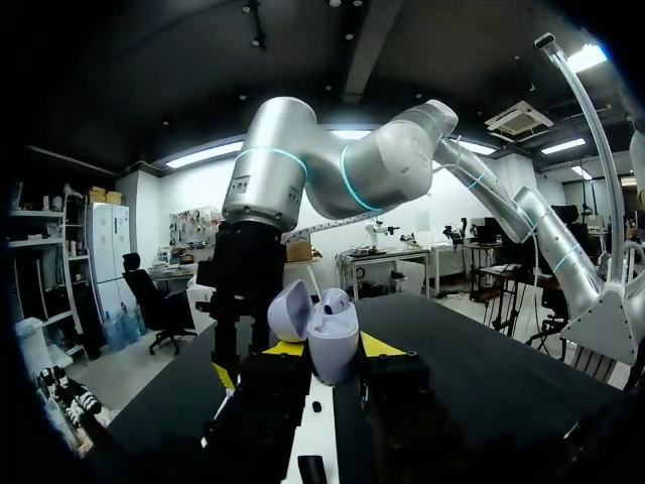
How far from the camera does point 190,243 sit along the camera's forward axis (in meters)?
2.85

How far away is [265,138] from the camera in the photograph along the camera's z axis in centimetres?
21.7

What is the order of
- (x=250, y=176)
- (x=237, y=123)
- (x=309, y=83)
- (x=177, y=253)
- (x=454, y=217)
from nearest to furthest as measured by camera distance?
(x=250, y=176) → (x=309, y=83) → (x=237, y=123) → (x=177, y=253) → (x=454, y=217)

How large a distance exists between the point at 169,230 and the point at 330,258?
2.85 m

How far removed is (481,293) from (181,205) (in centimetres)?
481.5

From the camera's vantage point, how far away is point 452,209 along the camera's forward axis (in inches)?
129.50

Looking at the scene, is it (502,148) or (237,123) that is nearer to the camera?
(237,123)

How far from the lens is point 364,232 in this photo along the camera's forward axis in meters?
3.14

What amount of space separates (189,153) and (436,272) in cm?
409.9

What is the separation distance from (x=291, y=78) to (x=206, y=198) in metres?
2.27

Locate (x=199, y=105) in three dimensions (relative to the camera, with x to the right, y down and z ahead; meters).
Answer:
(-2.078, -2.232, 2.092)

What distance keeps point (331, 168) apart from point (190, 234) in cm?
355.4

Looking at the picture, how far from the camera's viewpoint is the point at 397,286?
295.1 centimetres

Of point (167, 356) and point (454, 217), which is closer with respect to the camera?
point (167, 356)

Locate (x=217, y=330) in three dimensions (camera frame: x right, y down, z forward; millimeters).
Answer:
(-127, 81, 189)

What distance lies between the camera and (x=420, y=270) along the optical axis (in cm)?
266.8

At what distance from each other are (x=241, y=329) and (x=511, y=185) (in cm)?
505.8

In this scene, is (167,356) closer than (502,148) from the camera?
Yes

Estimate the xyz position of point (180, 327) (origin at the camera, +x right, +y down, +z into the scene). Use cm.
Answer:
(-191.0, 89.4, 196.8)

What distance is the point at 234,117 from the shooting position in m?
2.50

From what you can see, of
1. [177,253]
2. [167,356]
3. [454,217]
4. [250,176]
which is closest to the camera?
[250,176]

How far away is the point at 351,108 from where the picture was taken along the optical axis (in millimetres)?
2642

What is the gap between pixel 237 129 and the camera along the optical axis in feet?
8.33
